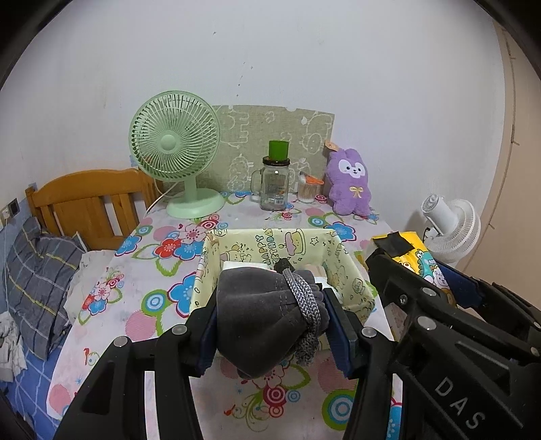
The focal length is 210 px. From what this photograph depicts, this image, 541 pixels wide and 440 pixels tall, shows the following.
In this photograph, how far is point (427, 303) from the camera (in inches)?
2.40

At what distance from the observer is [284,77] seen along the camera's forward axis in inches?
19.16

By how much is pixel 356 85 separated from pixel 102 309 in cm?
86.7

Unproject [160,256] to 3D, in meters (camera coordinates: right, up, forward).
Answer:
(-0.233, -0.041, 0.388)

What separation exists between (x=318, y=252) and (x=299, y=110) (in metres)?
0.465

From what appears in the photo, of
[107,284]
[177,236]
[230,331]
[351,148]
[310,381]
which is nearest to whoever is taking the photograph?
[230,331]

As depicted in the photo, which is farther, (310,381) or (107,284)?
(107,284)

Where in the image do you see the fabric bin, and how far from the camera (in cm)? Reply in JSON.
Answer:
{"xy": [352, 271], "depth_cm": 25.0}

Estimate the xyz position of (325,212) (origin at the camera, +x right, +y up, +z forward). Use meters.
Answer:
(0.152, 0.069, 0.588)

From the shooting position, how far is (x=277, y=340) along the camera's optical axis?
0.082 metres

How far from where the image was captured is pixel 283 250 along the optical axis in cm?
32.3

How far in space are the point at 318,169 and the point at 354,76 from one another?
0.355 meters

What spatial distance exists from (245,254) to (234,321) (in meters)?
0.233

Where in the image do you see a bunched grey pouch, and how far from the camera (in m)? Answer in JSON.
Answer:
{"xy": [267, 318], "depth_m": 0.087}

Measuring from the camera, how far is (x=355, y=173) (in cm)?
56.6

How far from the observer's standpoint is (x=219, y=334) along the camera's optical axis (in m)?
0.084

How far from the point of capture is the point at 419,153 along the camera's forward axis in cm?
62.9

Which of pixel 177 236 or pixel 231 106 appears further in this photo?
pixel 231 106

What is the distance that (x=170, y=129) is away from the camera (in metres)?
0.350
